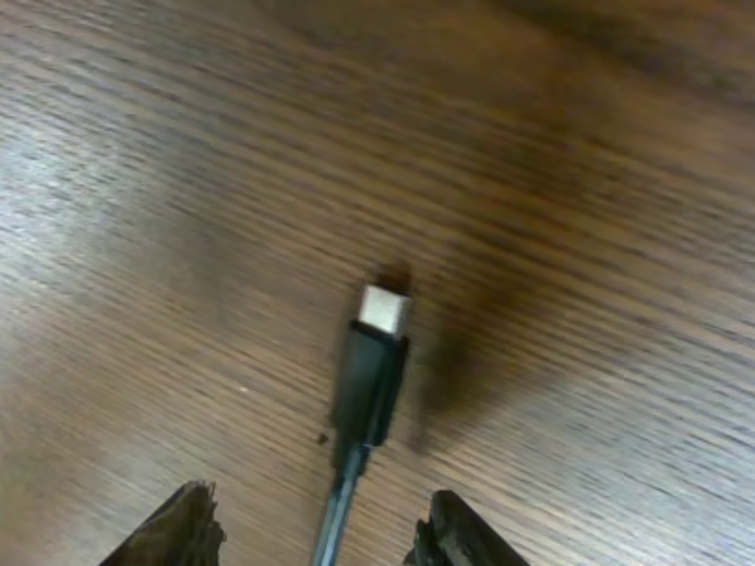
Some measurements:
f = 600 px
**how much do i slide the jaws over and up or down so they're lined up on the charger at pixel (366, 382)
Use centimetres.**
Right by 0.7 cm and up by 1.7 cm

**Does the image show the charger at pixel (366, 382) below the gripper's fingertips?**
No

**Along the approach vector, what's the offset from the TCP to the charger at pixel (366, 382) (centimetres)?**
About 1.3 cm

